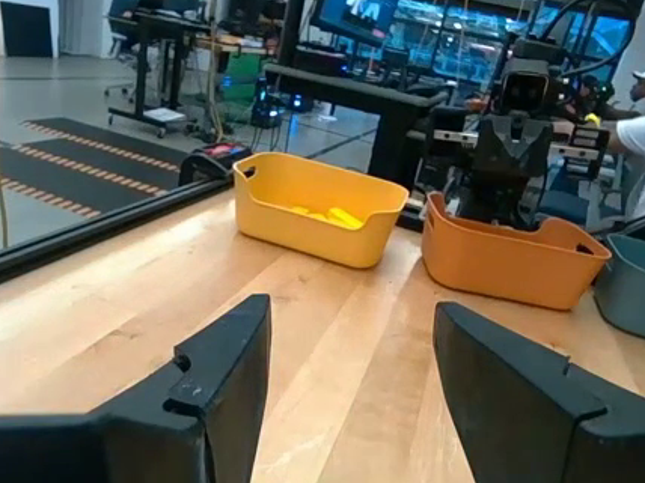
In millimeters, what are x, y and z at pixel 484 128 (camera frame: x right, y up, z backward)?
(172, 120, -521)

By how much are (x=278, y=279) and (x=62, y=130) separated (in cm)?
390.8

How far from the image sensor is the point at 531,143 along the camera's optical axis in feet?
1.66

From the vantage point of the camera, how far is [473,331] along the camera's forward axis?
0.293ft

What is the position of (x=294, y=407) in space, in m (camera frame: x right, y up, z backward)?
(-0.019, -0.115, -0.337)

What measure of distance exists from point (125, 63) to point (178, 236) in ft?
19.73

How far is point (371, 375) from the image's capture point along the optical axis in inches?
15.29

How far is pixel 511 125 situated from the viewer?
528mm

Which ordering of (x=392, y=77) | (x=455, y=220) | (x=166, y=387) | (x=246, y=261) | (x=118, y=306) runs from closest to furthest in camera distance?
(x=166, y=387) < (x=118, y=306) < (x=246, y=261) < (x=455, y=220) < (x=392, y=77)

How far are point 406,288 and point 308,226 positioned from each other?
13.1 cm

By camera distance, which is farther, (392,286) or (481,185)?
(481,185)

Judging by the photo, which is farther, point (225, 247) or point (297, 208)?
point (297, 208)

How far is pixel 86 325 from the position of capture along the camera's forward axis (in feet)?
1.23

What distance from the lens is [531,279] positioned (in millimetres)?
554

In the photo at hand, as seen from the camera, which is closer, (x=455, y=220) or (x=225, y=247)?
(x=225, y=247)

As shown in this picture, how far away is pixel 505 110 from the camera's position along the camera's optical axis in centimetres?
54.7

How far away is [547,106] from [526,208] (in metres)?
0.17

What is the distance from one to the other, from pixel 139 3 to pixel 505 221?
3.86 m

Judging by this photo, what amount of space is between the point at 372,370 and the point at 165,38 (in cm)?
401.8

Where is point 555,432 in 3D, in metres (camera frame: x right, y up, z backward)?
(0.031, -0.025, -0.064)

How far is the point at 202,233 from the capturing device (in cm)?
57.4

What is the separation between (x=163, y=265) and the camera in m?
0.48

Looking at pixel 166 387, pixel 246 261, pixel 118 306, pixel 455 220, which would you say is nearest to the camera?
pixel 166 387
